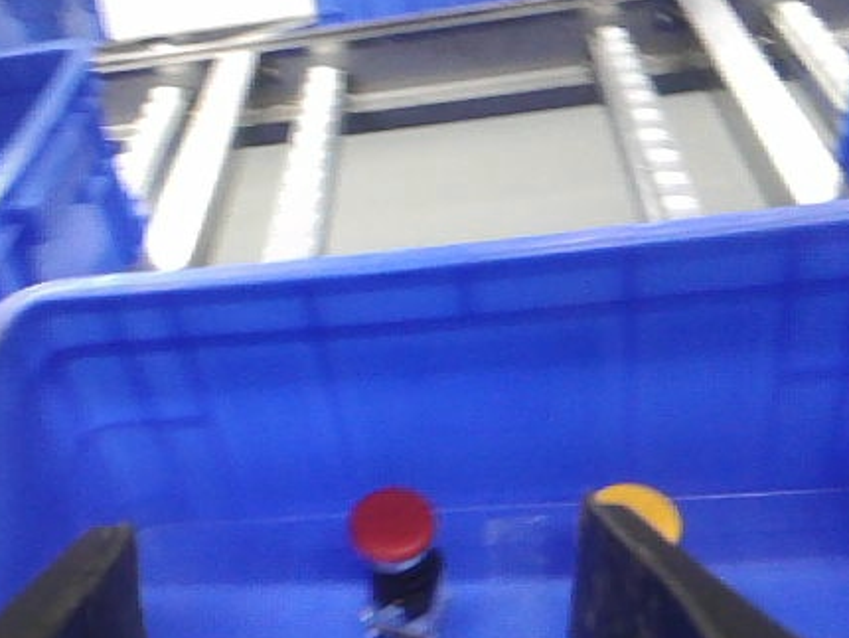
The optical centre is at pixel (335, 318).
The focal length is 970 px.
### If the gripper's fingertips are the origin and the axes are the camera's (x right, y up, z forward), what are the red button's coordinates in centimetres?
(2.1, -5.5, 30.2)

